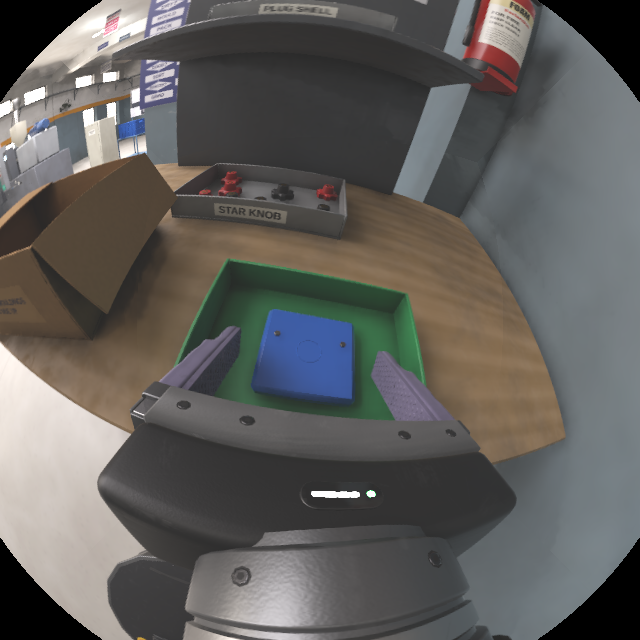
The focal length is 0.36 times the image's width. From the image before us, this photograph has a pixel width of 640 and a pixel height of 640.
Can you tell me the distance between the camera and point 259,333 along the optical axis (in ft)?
0.716

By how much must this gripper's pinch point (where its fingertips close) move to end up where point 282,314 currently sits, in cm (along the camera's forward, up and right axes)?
(3.6, 3.2, -2.7)

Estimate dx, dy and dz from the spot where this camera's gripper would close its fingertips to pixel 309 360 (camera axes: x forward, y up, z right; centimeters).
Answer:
(1.2, -0.7, 0.0)

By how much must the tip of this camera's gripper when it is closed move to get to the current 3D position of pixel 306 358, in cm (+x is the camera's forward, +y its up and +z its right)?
(1.3, -0.6, -0.3)

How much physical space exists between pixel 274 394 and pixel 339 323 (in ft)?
0.307

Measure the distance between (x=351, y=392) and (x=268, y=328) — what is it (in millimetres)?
92

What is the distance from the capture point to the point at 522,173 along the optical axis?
1.189 feet

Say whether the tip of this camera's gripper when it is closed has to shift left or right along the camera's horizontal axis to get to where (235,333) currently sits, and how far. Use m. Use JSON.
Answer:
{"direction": "left", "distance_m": 0.052}

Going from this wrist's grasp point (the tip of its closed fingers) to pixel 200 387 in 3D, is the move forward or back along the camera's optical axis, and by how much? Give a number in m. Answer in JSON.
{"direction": "back", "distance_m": 0.087}

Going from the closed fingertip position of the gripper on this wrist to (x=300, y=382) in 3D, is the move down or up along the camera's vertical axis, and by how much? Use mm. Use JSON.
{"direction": "down", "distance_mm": 23}

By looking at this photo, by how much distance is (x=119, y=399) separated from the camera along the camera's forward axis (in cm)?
14.8

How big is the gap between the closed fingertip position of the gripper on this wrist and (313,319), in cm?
4.9

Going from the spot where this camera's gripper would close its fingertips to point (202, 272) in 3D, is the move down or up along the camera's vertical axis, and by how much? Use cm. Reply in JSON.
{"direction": "up", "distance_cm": 8.6}

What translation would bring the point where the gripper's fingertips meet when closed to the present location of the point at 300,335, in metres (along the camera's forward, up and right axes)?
(0.026, 0.013, -0.009)

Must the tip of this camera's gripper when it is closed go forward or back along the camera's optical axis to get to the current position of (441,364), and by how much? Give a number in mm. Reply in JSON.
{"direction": "forward", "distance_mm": 60}

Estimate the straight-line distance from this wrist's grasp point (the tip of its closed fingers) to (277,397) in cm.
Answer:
4.6

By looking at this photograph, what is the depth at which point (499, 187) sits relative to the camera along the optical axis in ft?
1.519

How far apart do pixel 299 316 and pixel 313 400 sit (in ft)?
0.269

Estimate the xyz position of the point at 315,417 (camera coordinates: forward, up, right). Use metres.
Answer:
(0.071, -0.031, -0.001)

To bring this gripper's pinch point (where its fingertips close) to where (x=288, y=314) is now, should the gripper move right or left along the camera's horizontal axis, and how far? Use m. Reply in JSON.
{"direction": "left", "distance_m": 0.021}
